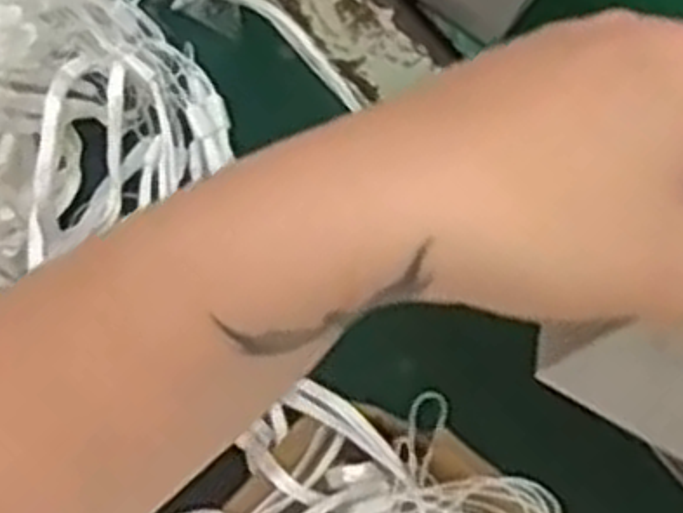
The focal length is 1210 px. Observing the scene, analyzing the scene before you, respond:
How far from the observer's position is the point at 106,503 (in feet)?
0.955

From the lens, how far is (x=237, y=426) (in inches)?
11.74

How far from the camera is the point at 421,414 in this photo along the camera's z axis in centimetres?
36.7

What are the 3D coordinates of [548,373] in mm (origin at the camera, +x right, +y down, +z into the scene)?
(50, 29, 333)

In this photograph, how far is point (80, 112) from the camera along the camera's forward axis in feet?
1.321

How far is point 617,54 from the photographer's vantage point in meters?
0.271

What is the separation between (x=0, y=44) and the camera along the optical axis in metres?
0.374

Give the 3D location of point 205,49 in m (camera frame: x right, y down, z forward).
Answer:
(-0.051, -0.078, 0.453)

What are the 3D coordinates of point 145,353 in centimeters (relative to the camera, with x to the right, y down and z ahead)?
(-4.4, 2.2, 26.9)

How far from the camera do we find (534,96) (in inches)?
10.44

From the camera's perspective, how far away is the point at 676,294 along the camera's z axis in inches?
10.76

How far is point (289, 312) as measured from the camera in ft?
0.862

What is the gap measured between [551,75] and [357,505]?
0.487 ft
